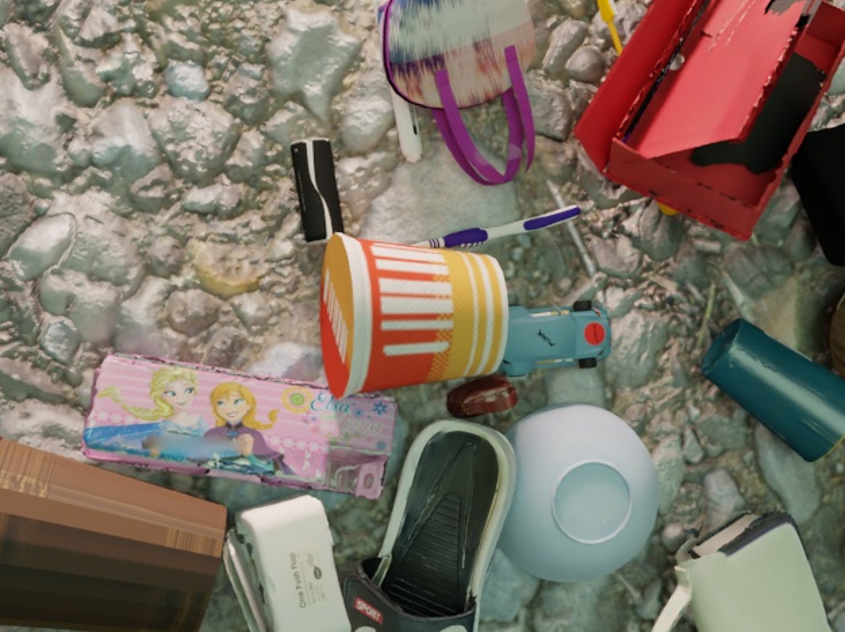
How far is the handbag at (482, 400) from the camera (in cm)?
96.2
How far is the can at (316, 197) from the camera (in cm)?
97.4
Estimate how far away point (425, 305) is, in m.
0.892
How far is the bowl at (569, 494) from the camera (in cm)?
100.3
